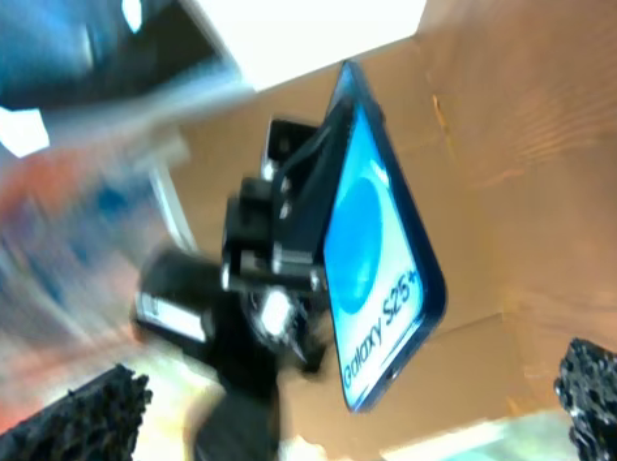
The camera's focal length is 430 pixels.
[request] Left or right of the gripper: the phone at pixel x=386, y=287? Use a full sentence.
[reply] Aligning the TCP with the phone at pixel x=386, y=287 requires a shift to the right.
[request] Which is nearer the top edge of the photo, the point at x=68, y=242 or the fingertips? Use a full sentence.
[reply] The point at x=68, y=242 is closer to the top edge than the fingertips.
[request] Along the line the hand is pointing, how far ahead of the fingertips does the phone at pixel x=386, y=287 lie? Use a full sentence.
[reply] For the fingertips to be even with the phone at pixel x=386, y=287, the arm must advance 5.2 centimeters.
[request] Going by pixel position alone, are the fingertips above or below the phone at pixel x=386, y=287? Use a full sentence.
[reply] In the frame, the fingertips are below the phone at pixel x=386, y=287.
